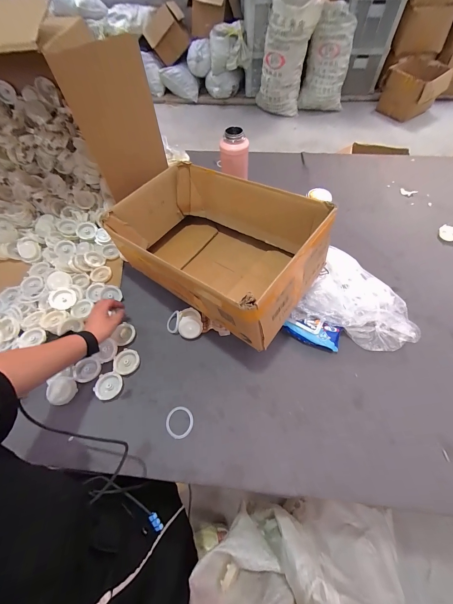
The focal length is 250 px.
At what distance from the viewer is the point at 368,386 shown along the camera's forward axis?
57.4 cm

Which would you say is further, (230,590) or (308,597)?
(230,590)

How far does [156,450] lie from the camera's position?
522 millimetres

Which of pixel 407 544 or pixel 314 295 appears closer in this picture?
pixel 314 295

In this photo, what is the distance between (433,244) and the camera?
78.4 centimetres

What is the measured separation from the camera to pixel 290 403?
55.8 cm

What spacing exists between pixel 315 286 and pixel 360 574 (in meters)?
0.887

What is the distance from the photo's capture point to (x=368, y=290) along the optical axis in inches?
25.71

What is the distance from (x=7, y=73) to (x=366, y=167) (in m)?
1.287

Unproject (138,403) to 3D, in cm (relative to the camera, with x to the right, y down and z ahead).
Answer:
(-19.4, 22.4, 57.0)

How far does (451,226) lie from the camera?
79.4cm

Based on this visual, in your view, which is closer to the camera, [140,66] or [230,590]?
[230,590]

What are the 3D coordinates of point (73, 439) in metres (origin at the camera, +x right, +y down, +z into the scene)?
(-0.318, 0.285, 0.544)

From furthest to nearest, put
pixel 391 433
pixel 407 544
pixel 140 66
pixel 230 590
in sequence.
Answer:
1. pixel 407 544
2. pixel 140 66
3. pixel 230 590
4. pixel 391 433

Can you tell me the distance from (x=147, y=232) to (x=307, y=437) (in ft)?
2.235

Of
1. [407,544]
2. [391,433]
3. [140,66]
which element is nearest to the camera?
[391,433]

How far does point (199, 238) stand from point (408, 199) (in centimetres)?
80.8

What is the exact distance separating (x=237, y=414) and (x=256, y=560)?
0.361 m

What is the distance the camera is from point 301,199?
55.6 cm

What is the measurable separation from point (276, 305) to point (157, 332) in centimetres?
33.5

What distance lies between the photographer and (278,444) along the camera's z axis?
0.519 m

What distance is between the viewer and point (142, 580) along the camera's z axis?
1.233ft

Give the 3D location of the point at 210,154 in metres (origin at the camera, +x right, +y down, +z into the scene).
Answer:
(-0.070, -0.680, 1.106)
